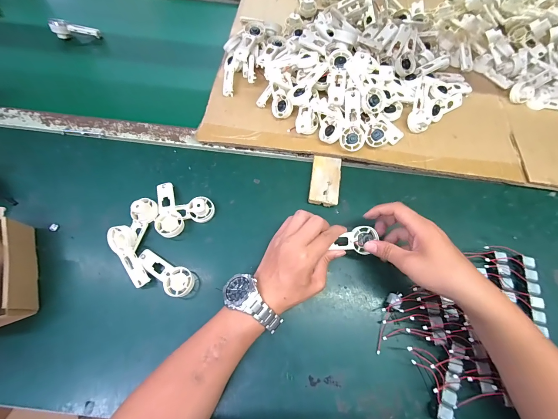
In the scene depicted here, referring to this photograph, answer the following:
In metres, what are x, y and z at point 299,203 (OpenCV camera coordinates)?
(0.034, -0.011, 0.439)

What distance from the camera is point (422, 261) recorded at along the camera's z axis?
1.021 ft

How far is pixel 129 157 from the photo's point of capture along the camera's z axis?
0.46m

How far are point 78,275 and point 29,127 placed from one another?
0.30 meters

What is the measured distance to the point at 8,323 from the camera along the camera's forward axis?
342 millimetres

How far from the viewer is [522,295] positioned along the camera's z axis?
385 millimetres

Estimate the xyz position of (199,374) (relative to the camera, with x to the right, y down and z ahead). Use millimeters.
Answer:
(-91, 187, 299)

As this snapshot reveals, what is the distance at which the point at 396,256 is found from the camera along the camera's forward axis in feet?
1.10

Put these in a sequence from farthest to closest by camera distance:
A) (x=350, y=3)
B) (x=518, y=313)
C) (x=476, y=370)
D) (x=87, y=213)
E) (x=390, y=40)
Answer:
(x=350, y=3), (x=390, y=40), (x=87, y=213), (x=476, y=370), (x=518, y=313)

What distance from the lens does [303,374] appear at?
13.89 inches

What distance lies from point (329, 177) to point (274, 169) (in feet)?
0.32

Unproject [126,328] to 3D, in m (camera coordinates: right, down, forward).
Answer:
(-0.212, 0.165, 0.366)

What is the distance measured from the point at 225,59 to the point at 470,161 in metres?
0.49

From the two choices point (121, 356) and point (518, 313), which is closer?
point (518, 313)

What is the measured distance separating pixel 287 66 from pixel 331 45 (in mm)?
89

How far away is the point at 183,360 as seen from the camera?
308mm

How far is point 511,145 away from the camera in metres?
0.48

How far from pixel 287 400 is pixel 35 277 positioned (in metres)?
0.39

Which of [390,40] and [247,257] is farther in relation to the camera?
[390,40]

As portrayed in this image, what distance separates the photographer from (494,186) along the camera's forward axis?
0.47m

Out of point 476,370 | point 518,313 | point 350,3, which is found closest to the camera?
point 518,313

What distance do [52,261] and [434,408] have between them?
575 millimetres

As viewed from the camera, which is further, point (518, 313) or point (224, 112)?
point (224, 112)
